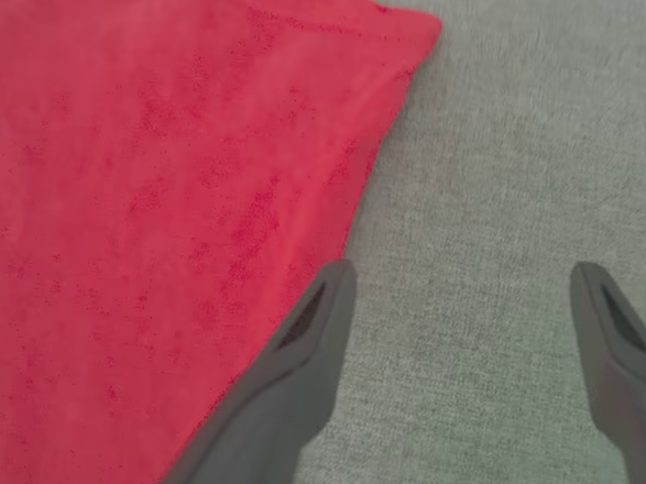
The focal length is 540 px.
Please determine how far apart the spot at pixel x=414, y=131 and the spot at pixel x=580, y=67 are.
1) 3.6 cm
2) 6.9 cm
2

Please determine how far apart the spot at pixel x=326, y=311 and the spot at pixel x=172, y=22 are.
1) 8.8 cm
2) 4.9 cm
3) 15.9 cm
3

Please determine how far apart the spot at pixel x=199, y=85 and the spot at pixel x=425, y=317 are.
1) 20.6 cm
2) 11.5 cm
2

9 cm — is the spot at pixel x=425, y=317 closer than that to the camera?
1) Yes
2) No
2

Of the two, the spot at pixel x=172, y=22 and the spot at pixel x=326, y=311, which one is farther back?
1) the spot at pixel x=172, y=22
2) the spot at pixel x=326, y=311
1

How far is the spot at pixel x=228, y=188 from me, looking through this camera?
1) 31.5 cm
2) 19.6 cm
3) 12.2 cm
2

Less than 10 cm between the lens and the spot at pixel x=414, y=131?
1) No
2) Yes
1

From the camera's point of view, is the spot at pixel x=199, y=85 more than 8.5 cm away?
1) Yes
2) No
1

